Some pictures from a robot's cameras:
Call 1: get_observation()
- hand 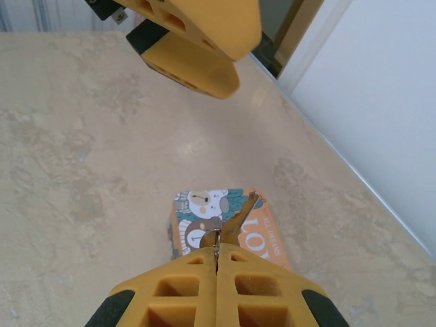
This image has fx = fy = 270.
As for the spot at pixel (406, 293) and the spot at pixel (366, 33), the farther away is the spot at pixel (366, 33).
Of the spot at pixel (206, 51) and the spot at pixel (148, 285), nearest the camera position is the spot at pixel (148, 285).
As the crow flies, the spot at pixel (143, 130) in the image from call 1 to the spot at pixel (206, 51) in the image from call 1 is 33.0 cm.
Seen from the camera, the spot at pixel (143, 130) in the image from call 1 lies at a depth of 47.5 cm.
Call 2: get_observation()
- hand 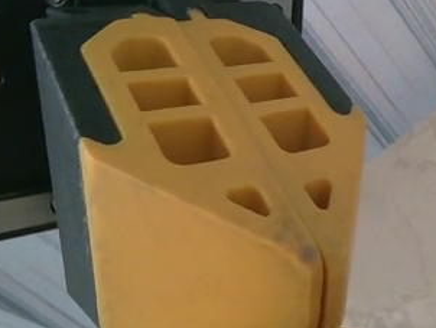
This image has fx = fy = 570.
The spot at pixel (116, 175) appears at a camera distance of 8.3 cm.
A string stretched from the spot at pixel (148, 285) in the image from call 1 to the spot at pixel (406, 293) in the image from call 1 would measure 53.5 cm.
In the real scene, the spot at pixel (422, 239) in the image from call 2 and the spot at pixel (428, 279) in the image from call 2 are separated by 4.9 cm, point to point.
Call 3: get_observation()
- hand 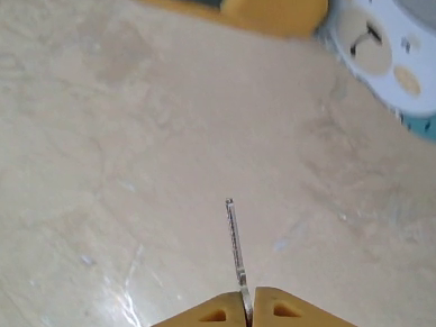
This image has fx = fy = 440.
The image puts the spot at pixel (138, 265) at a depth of 24.3 cm.
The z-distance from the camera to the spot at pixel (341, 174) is 21.9 cm.
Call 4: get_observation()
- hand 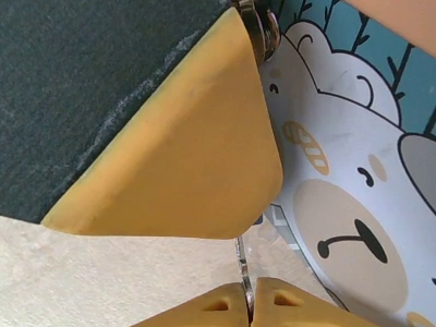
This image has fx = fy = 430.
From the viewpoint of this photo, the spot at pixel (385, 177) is 6.4 cm away.
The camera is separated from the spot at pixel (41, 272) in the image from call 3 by 26.4 cm.
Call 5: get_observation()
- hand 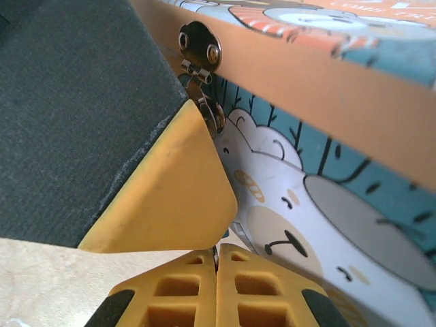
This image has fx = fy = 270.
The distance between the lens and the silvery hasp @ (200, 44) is 7.5 cm.
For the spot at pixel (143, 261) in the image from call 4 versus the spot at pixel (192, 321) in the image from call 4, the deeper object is the spot at pixel (143, 261) in the image from call 4.
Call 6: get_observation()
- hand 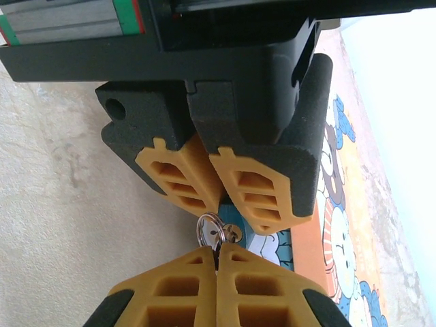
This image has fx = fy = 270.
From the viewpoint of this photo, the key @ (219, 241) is 9.6 cm away.
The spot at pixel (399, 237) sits 46.4 cm from the camera.
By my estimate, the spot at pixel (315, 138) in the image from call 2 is 10.0 cm from the camera.
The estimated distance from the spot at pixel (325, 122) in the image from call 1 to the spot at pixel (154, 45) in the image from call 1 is 63.9 cm.
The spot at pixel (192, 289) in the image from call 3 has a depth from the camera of 22.8 cm.
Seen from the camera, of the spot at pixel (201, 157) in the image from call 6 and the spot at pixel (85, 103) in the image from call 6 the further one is the spot at pixel (85, 103) in the image from call 6.
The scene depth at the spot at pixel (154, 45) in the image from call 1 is 17.0 cm.
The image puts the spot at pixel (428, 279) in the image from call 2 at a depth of 48.0 cm.
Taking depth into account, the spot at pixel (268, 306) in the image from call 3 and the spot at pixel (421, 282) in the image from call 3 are 13.7 cm apart.
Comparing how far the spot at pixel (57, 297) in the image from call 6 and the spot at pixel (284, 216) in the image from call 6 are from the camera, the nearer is the spot at pixel (284, 216) in the image from call 6.
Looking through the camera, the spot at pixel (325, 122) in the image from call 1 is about 71.5 cm away.
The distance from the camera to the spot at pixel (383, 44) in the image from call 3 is 14.0 cm.
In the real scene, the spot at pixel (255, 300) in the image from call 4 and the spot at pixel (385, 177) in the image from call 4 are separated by 3.5 cm, point to point.
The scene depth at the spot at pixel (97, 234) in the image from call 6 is 14.5 cm.
